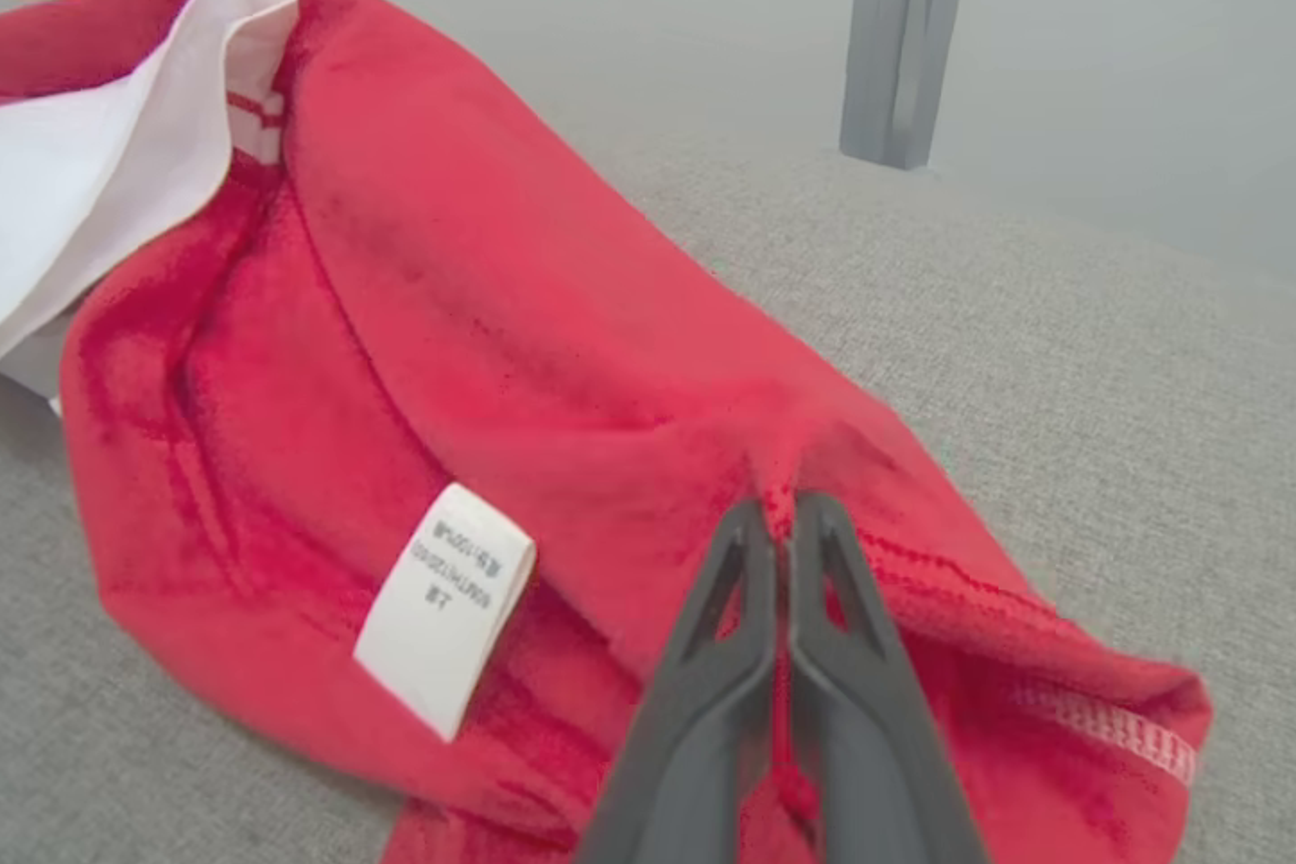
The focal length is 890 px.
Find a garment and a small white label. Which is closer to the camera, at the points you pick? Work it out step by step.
Garment: at (414, 318), depth ~ 17.0 cm
Small white label: at (461, 569), depth ~ 13.0 cm
Depths: 13.0 < 17.0
Closer to the camera: small white label
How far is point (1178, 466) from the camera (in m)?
0.23
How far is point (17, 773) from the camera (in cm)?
15.0
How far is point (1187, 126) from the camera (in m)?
0.56
